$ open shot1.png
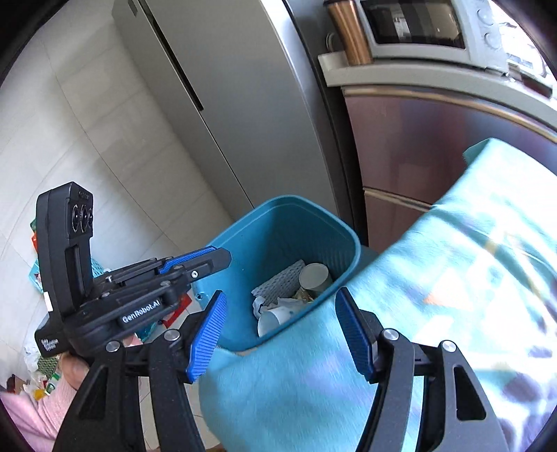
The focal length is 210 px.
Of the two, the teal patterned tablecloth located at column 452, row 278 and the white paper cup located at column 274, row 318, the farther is the white paper cup.
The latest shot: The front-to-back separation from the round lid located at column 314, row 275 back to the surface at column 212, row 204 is 103 centimetres.
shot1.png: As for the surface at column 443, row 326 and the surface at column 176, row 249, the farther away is the surface at column 176, row 249.
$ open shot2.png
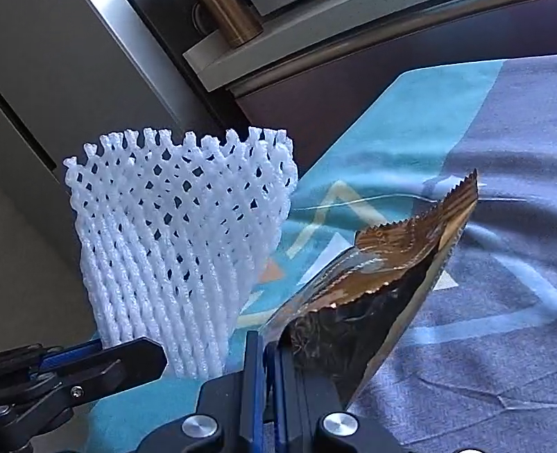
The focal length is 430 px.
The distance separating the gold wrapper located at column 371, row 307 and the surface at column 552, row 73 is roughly 30 centimetres.
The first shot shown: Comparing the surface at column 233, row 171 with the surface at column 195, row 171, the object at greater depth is the surface at column 195, row 171.
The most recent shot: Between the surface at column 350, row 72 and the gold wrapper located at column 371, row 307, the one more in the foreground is the gold wrapper located at column 371, row 307.
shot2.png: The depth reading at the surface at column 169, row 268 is 18 centimetres.
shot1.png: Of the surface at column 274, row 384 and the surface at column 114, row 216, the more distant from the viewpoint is the surface at column 114, row 216.
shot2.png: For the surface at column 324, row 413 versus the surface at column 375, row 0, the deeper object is the surface at column 375, row 0.
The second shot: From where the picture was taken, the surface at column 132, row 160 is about 19 centimetres away.
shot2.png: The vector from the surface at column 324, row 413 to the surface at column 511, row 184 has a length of 20 centimetres.
